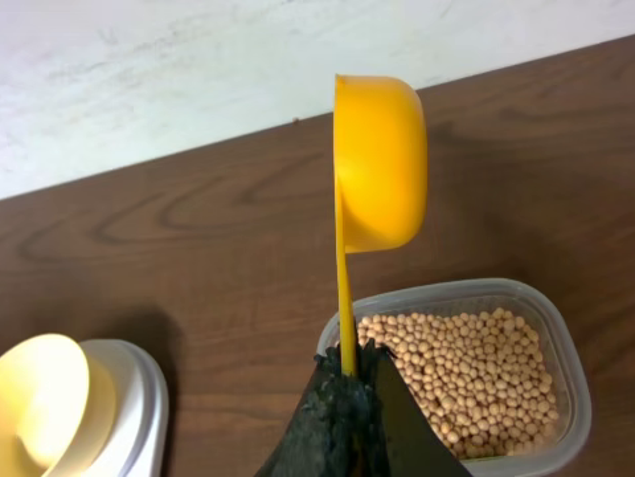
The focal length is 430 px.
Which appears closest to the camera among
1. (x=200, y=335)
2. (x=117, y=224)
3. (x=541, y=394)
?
(x=541, y=394)

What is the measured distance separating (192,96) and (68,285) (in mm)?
260

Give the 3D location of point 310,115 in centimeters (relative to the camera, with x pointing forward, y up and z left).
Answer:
(53.7, 15.3, 0.8)

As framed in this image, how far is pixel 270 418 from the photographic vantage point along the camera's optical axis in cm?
35.2

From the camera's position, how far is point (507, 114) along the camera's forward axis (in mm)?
449

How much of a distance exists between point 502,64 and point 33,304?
1.990 feet

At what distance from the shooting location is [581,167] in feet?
1.272

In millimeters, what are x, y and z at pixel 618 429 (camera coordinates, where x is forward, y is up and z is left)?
(275, -128, -202)

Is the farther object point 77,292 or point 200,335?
point 77,292

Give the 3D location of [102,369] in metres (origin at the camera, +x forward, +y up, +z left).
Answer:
(0.355, -0.105, 0.173)

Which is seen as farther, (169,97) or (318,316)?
(169,97)

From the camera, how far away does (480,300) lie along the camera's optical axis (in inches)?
11.36

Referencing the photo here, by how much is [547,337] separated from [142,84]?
18.65 inches

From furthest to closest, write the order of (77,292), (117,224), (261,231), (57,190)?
(57,190) > (117,224) > (77,292) > (261,231)

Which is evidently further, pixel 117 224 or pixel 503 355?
pixel 117 224

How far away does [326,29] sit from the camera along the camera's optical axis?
1.473 feet

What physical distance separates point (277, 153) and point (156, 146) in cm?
16.8

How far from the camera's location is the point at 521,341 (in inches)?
11.04

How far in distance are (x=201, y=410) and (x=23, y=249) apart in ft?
1.179

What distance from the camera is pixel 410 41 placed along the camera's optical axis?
0.464 meters

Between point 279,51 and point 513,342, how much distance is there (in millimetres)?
372

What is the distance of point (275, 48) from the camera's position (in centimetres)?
46.3

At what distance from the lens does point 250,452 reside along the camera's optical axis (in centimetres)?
34.2
